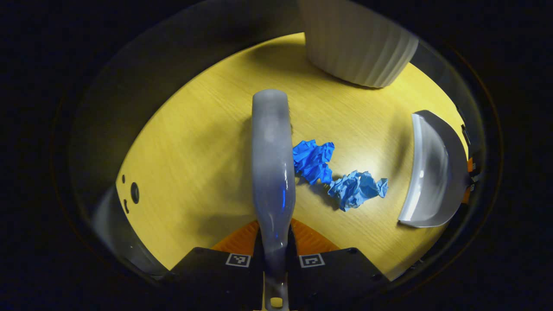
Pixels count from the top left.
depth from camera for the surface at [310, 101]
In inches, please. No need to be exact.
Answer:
The surface at [310, 101] sits about 6 inches away.
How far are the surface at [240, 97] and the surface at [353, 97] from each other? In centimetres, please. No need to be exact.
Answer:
It's about 17 centimetres.
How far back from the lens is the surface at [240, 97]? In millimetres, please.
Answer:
Around 178 millimetres.
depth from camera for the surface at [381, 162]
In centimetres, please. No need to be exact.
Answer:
Somewhere near 14 centimetres.
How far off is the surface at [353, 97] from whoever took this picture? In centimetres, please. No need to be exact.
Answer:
Estimated at 16 centimetres.
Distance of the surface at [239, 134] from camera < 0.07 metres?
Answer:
no
